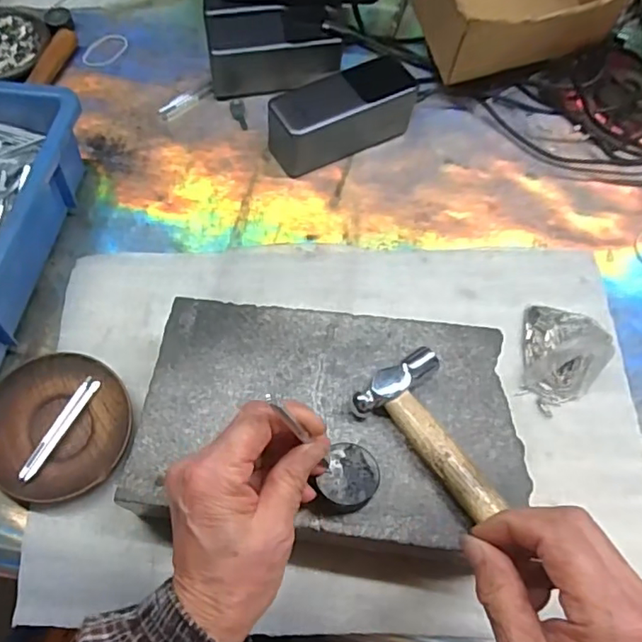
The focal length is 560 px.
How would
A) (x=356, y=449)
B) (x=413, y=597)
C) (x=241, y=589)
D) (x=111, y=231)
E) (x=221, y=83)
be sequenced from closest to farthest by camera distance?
1. (x=241, y=589)
2. (x=356, y=449)
3. (x=413, y=597)
4. (x=111, y=231)
5. (x=221, y=83)

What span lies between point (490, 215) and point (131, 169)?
33.2 centimetres

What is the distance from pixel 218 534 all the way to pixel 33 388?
247mm

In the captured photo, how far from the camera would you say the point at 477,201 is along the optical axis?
0.538m

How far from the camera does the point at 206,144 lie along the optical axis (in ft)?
1.822

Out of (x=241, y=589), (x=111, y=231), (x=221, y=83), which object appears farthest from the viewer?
(x=221, y=83)

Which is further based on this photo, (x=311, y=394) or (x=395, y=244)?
(x=395, y=244)

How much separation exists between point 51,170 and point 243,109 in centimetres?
21.1

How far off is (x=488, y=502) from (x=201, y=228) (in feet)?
1.083

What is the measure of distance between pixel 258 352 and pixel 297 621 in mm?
180

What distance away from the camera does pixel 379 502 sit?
0.334 meters

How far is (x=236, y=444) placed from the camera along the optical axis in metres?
0.251

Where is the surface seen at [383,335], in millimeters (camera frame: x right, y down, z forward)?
(41, 12, 391)

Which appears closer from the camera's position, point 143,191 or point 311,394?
point 311,394

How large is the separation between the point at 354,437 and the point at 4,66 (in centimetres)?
55.6

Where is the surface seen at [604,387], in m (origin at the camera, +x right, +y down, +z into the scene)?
(0.205, 0.052, 0.444)

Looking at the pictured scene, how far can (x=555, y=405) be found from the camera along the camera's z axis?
0.438 m

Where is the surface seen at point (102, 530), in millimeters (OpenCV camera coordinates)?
(-152, 146, 356)

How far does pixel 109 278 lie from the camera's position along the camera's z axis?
463 millimetres

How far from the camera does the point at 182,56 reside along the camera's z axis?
0.628 metres

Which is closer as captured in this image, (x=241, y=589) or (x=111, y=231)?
(x=241, y=589)

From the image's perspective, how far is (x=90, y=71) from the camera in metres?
0.601

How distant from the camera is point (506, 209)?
0.534m
